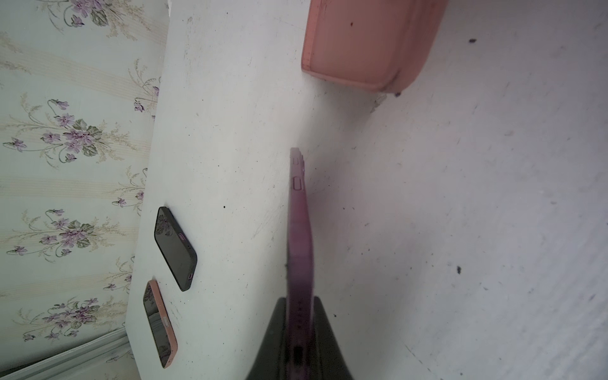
How far would I have to move to get from the spot at (231, 71) to the spot at (526, 117) in a straight line, in cm? Round it.
29 centimeters
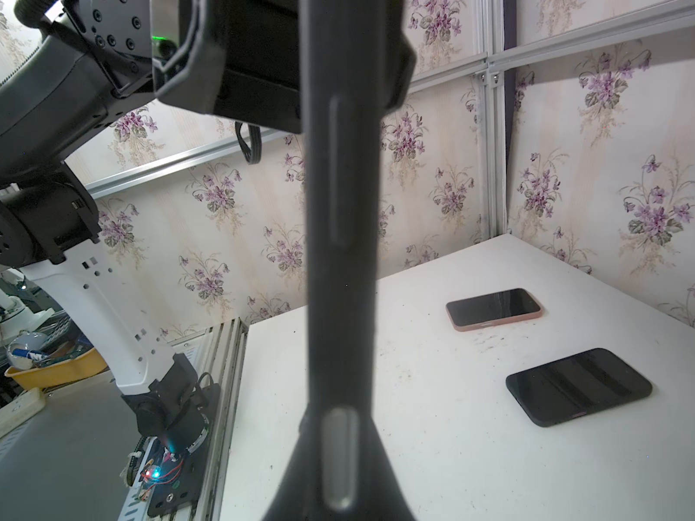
How far would I have to move to get from the spot at (271, 386) to the spot at (62, 479) in a straight line, in cm? Round it.
37 centimeters
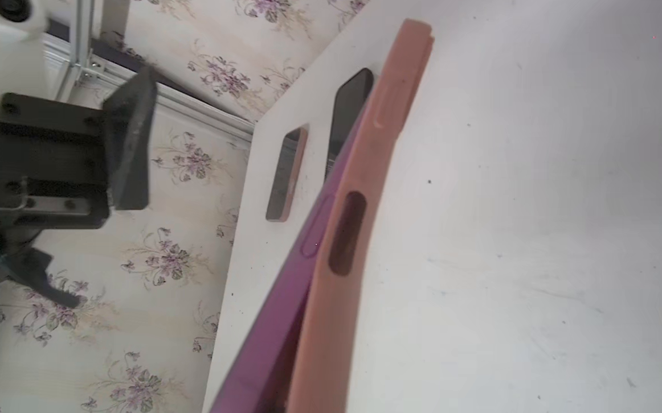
How far would I have to move to get from the spot at (277, 54) to the spot at (421, 319) in a straight line, in cm? Round it.
57 centimeters
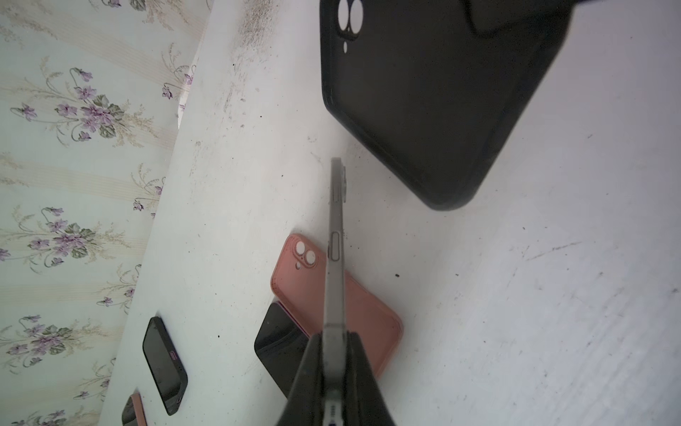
How far would I have to move to get from the spot at (205, 238) to the spot at (194, 149) in a straight line, in cm? Round it.
16 centimeters
